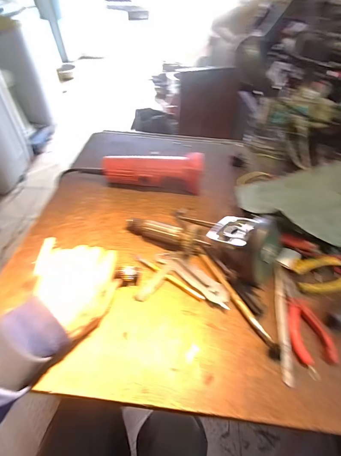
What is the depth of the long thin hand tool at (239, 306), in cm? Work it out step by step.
Opposite edges: (202, 250), (279, 359)
Real size parallel to the image plane ≈ 20.2 cm
Size in pixels = sqrt((279 - 202)^2 + (359 - 250)^2) = 133 px
Focal length ≈ 270 px
Depth = focal length * real size / size in pixels = 270 * 20.2 / 133 = 41.0 cm
